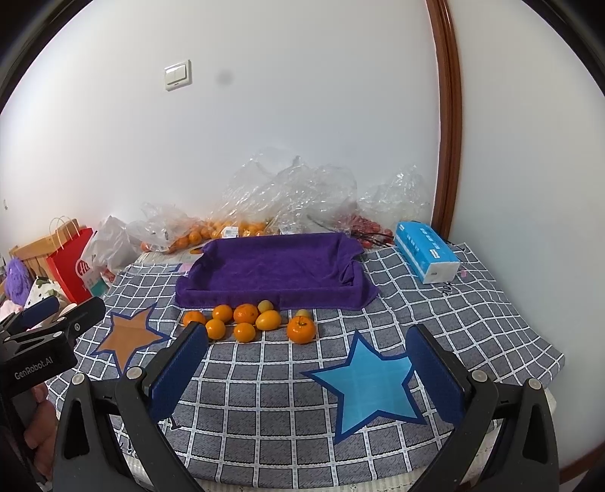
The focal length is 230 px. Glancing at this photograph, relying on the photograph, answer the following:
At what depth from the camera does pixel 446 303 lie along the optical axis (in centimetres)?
37.0

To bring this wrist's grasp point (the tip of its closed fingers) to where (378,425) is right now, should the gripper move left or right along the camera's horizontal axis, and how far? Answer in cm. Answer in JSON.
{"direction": "right", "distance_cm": 8.6}

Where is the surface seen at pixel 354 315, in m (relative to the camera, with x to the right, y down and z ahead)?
(0.079, 0.096, 0.379)

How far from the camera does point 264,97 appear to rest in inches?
20.51

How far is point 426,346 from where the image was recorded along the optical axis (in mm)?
85

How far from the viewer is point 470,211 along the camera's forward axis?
54.7 centimetres

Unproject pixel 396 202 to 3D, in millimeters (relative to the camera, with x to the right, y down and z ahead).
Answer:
(247, -152, 595)

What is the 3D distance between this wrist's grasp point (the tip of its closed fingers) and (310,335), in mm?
214

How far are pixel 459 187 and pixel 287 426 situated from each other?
741mm

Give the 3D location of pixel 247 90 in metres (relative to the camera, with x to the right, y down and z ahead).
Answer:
(-0.164, -0.459, 0.505)

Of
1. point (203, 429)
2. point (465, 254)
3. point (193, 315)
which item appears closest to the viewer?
point (203, 429)

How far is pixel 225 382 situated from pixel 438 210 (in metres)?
0.756

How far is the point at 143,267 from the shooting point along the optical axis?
0.528 metres

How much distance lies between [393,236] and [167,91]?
0.788m

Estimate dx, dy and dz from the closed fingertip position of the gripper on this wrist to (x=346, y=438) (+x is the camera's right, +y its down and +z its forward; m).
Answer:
(0.045, 0.176, 0.081)

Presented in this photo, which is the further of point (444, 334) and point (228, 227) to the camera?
point (228, 227)

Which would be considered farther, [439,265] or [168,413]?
[439,265]

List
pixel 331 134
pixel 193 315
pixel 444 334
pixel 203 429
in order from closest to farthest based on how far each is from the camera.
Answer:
pixel 203 429
pixel 444 334
pixel 193 315
pixel 331 134

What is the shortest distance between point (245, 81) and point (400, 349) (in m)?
0.714

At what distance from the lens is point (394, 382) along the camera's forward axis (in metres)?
0.264

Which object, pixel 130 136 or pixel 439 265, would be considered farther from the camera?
pixel 130 136

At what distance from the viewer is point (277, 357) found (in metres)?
0.320

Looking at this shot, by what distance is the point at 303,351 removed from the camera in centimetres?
32.6

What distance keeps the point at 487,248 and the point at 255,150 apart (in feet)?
2.291

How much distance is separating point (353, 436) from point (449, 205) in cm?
70.1

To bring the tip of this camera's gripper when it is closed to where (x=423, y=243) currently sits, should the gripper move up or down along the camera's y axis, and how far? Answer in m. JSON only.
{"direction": "up", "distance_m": 0.067}

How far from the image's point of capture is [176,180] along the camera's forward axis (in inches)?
24.72
